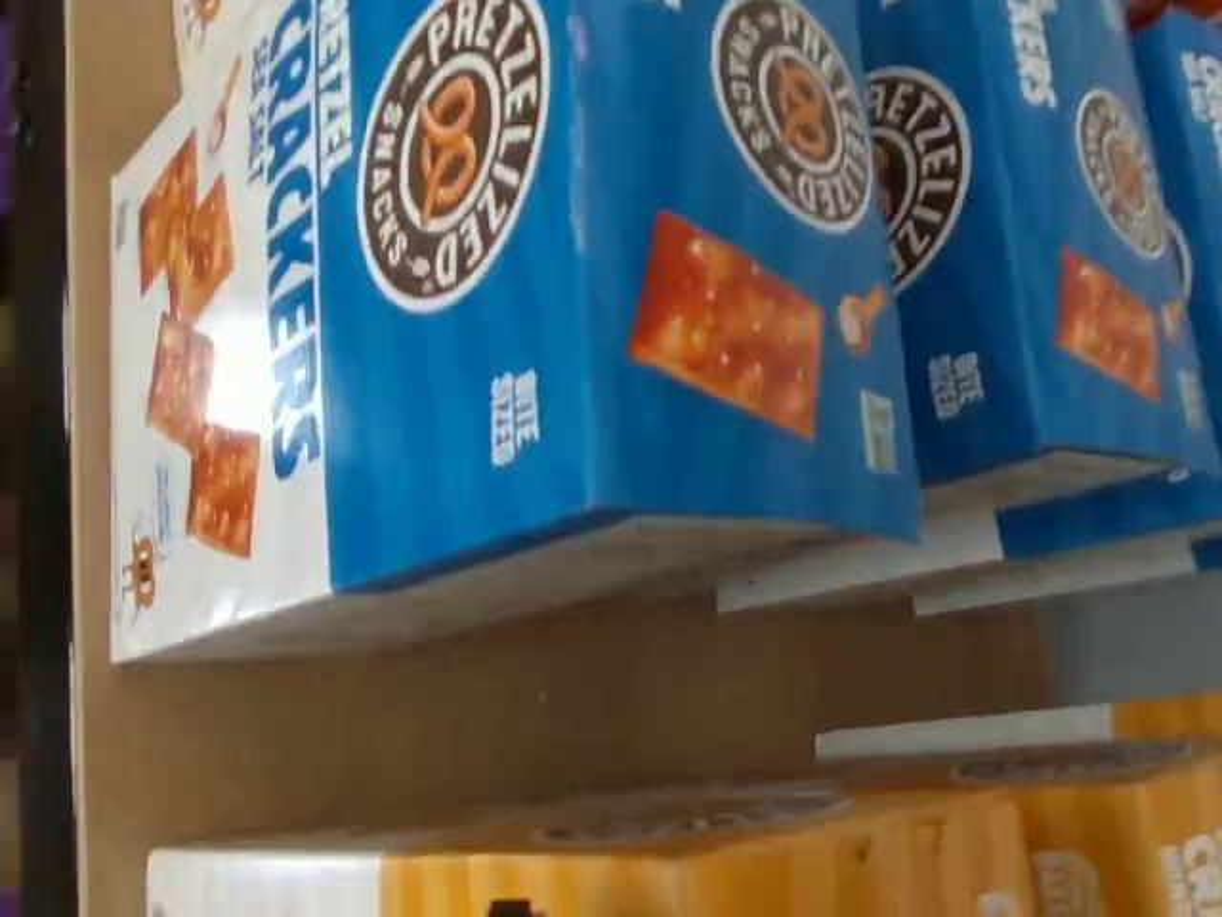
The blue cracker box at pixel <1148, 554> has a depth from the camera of 40.9 cm.
